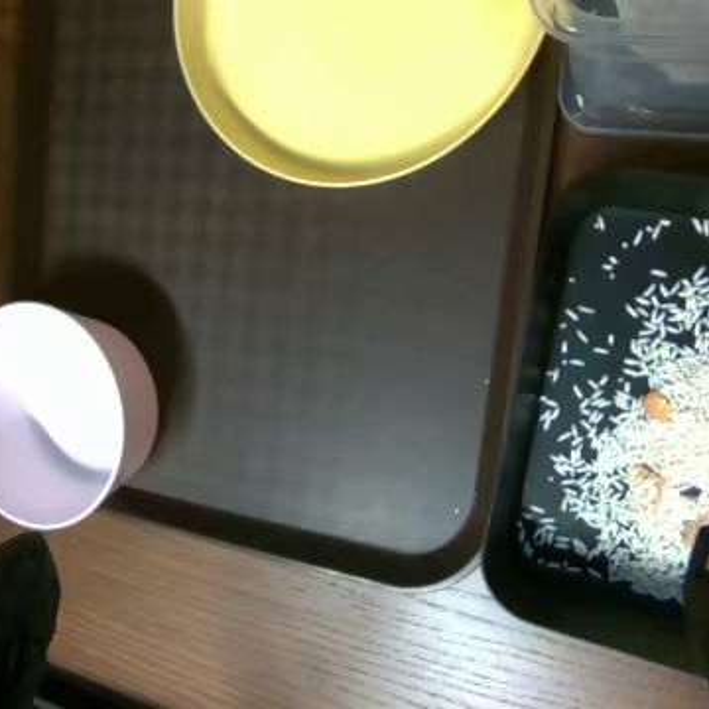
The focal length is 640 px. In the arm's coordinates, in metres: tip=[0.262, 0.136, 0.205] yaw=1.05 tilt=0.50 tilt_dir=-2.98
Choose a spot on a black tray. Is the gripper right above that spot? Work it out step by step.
Black tray: pixel (314, 304)
Spot straight below the gripper: (508, 411)
Offset right in the image ≈ -0.098 m
Offset up in the image ≈ 0.048 m
Image right, in the arm's axes = (cos(yaw), sin(yaw)) = (cos(1.05), sin(1.05)) = (0.498, 0.867)
Image up, in the arm's axes = (-sin(yaw), cos(yaw)) = (-0.867, 0.498)
Move = offset right × image right + offset up × image up = -0.098 × (0.498, 0.867) + 0.048 × (-0.867, 0.498) = (-0.090, -0.061) m
Target = tip + move = (0.262, 0.136) + (-0.090, -0.061) = (0.172, 0.075) m
Distance to move = √((-0.090)² + (-0.061)²) = 0.109 m
Lined up (within 0.02 m)? 0.109 ≥ 0.02, so no
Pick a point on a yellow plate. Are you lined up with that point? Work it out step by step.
Yellow plate: pixel (345, 87)
Spot straight below the gripper: (508, 411)
Offset right in the image ≈ -0.080 m
Offset up in the image ≈ 0.152 m
Image right, in the arm's axes = (cos(yaw), sin(yaw)) = (cos(1.05), sin(1.05)) = (0.498, 0.867)
Image up, in the arm's axes = (-sin(yaw), cos(yaw)) = (-0.867, 0.498)
Move = offset right × image right + offset up × image up = -0.080 × (0.498, 0.867) + 0.152 × (-0.867, 0.498) = (-0.172, 0.006) m
Target = tip + move = (0.262, 0.136) + (-0.172, 0.006) = (0.090, 0.142) m
Distance to move = √((-0.172)² + 0.006²) = 0.172 m
Lined up (within 0.02 m)? 0.172 ≥ 0.02, so no
